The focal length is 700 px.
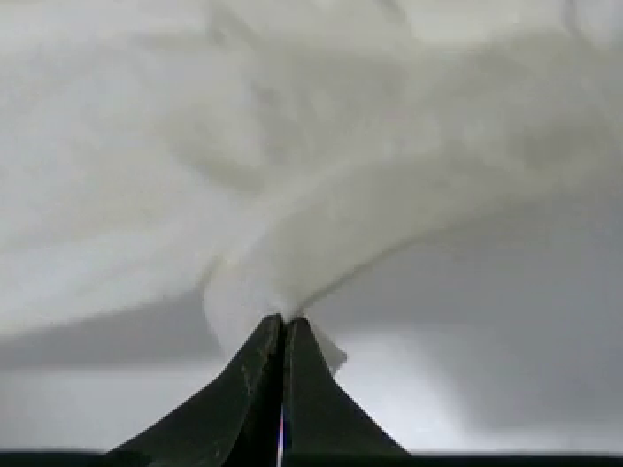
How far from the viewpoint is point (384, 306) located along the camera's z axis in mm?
449

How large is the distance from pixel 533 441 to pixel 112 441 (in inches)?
12.02

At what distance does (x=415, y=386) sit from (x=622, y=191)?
0.170 metres

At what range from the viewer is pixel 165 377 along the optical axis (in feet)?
1.673

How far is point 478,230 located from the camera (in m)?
0.435

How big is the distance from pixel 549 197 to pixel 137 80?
0.319 meters

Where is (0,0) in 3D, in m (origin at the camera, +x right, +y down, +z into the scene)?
(-0.289, -0.217, 0.647)

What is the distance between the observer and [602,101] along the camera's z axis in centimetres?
41.4

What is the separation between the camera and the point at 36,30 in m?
0.622

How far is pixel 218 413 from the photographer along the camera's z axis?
0.094 meters

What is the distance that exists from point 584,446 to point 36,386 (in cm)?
41.7

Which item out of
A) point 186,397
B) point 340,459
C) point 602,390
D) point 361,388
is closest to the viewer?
point 340,459

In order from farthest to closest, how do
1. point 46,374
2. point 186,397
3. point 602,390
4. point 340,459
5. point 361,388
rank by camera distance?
point 46,374 > point 186,397 > point 361,388 > point 602,390 > point 340,459

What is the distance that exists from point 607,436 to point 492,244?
0.127m

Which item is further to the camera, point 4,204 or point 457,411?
point 4,204

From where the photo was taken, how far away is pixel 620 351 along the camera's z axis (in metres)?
0.387

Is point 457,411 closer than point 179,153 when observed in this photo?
Yes

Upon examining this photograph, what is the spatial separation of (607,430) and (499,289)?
0.099 m

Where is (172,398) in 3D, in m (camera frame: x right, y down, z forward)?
(-0.101, 0.120, 0.503)

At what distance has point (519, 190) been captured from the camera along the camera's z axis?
425 mm

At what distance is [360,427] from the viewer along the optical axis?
8.9 centimetres

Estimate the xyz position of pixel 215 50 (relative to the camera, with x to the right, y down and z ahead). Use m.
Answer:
(-0.073, -0.138, 0.527)

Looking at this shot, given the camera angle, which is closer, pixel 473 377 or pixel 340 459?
pixel 340 459
